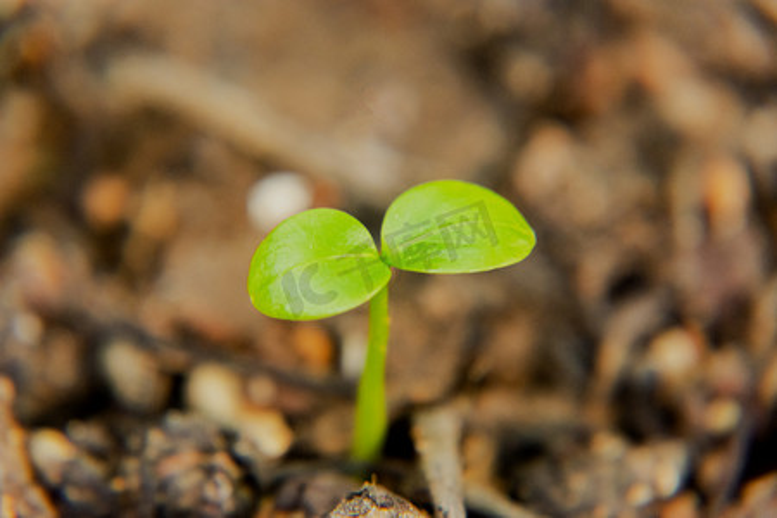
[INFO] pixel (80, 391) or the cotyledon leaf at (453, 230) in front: the cotyledon leaf at (453, 230)
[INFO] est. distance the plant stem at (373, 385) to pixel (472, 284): 1.3 inches
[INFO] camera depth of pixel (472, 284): 4.9 inches
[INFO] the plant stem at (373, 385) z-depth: 3.7 inches
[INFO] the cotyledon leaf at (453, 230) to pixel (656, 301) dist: 1.8 inches
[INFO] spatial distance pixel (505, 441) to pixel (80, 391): 1.7 inches
